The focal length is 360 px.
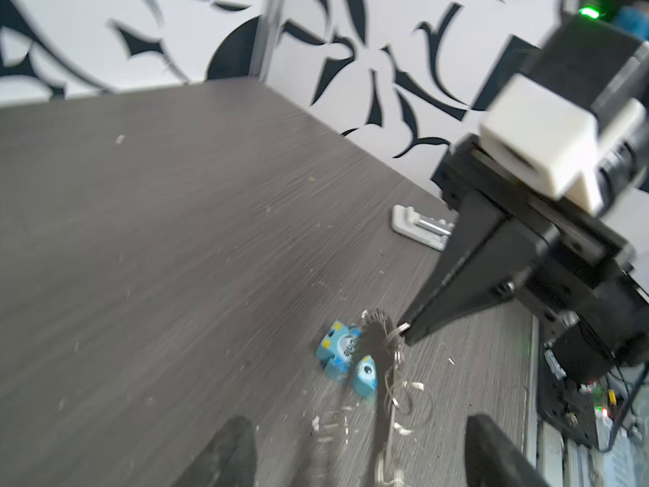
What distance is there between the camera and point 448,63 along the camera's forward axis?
656 mm

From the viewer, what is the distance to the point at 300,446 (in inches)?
11.51

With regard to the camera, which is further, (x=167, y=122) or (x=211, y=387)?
(x=167, y=122)

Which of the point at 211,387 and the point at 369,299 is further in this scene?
the point at 369,299

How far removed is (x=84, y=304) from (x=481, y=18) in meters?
0.697

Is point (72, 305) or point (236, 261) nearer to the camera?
point (72, 305)

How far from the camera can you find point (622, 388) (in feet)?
1.512

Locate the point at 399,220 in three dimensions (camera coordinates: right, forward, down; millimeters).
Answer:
(125, 566, -35)

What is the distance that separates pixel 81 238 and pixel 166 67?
1.376 feet

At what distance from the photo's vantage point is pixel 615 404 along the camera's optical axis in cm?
43.2

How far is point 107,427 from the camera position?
26.4 cm

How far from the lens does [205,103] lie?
0.649m

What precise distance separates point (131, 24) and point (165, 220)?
35.6 centimetres

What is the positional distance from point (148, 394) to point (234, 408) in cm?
6.4

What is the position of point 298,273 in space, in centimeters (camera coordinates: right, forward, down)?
(-2.7, 42.6, 3.2)

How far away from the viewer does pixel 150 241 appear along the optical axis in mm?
391

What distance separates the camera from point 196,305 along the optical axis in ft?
1.160
